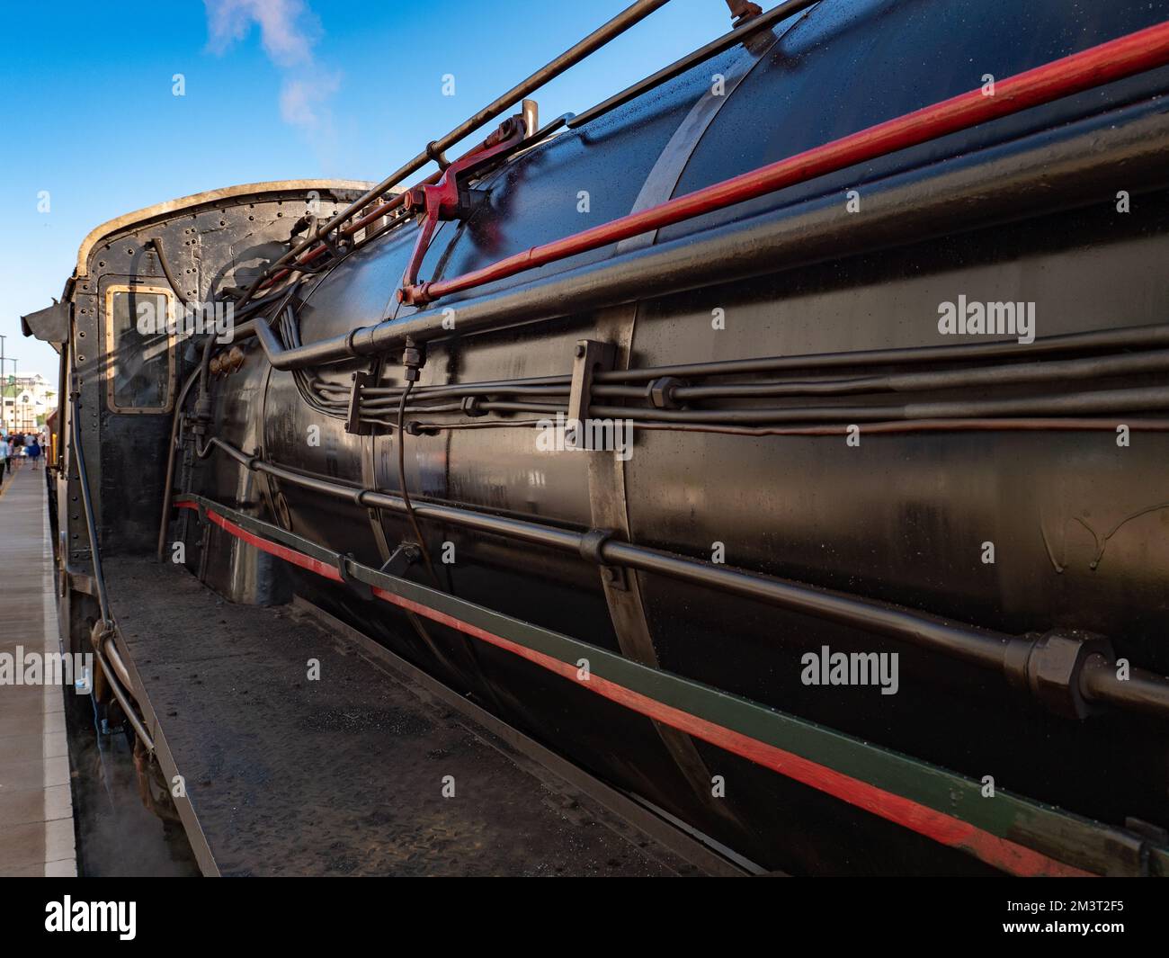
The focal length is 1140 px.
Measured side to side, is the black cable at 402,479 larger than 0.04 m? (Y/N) N
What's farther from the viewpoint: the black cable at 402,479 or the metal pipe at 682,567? The black cable
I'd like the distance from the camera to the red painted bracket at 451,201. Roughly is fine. 3.2 m
